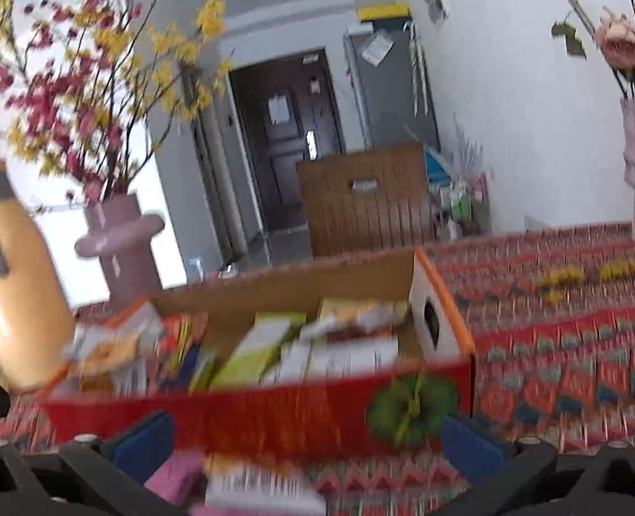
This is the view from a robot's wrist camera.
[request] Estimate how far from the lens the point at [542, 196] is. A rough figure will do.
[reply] 1.28 metres.
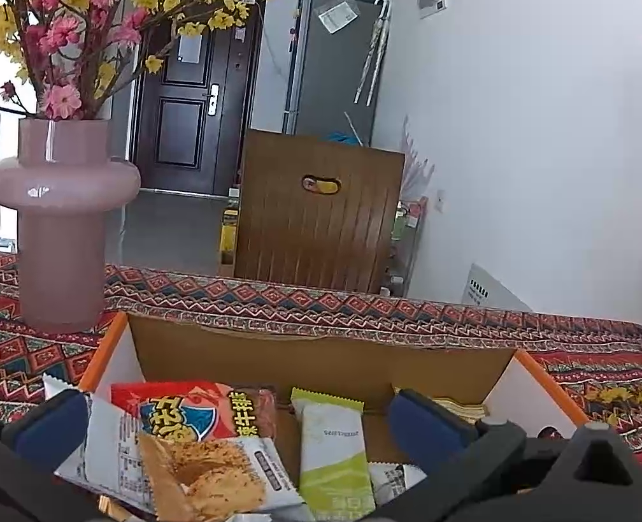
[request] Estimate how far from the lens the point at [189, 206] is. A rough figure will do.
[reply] 4.06 metres.
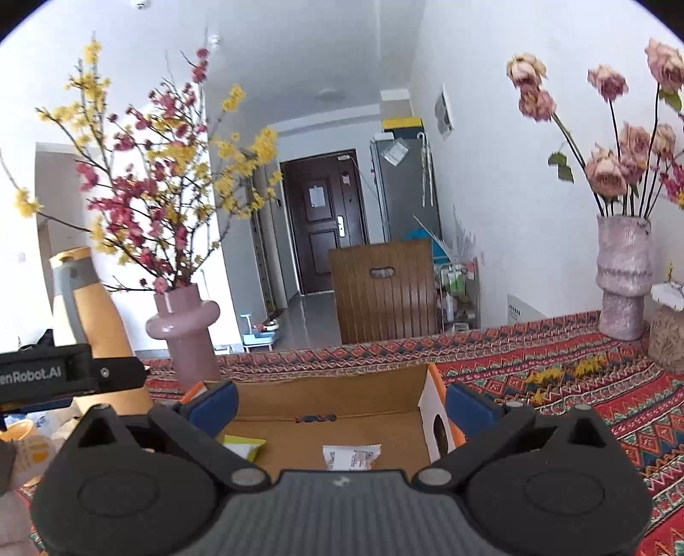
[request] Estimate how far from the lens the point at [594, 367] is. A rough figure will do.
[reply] 0.38 metres.
